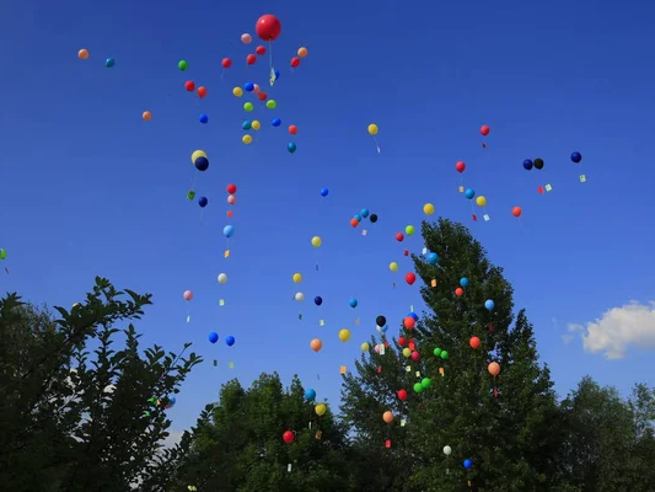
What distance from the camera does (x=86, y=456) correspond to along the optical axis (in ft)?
11.1

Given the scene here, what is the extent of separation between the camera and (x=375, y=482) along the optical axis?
33846 mm

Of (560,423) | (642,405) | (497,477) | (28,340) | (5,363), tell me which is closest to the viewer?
(5,363)

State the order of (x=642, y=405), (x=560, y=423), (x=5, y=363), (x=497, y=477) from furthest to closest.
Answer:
(x=642, y=405) > (x=560, y=423) > (x=497, y=477) > (x=5, y=363)

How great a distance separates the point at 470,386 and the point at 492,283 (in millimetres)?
5712

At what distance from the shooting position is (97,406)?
3602mm

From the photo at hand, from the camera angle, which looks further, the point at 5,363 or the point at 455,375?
the point at 455,375

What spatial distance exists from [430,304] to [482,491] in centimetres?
936

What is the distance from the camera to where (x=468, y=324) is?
2792 cm

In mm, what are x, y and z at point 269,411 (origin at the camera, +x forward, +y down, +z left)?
(29872, 8514, 2966)

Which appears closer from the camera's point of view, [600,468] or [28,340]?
[28,340]

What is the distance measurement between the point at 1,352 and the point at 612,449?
34.9m

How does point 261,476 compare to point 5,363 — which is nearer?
point 5,363

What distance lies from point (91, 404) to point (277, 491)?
2517 centimetres

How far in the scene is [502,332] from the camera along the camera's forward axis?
93.8ft

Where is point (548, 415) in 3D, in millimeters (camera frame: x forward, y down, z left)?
(27864, 8157, -10675)

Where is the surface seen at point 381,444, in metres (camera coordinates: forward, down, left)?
(35.09, 12.03, -3.28)

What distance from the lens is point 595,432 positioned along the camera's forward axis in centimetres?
3285

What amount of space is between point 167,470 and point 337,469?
27637 millimetres

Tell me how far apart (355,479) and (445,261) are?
42.4ft

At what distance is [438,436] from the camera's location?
84.8 ft

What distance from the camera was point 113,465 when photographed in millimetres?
3479

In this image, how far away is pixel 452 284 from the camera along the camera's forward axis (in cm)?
2994
